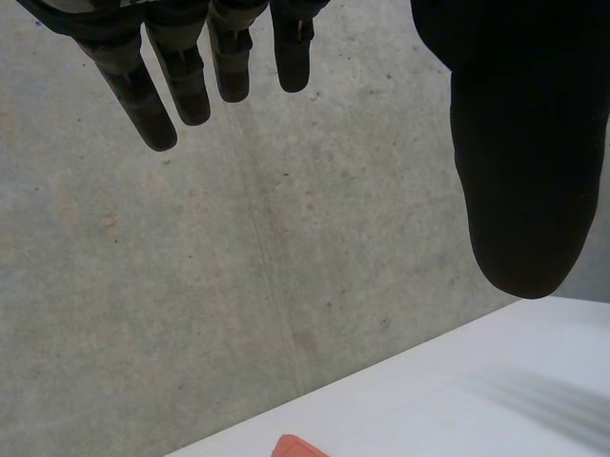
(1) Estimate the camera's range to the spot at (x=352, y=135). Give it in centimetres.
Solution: 79.0 centimetres.
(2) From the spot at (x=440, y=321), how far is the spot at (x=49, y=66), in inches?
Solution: 35.4 inches.
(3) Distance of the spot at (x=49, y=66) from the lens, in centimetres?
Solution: 59.7 centimetres.
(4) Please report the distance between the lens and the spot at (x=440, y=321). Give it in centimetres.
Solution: 85.2 centimetres.
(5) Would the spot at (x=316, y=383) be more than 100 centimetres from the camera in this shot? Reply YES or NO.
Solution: NO.
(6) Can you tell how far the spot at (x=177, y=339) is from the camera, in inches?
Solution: 25.7 inches.
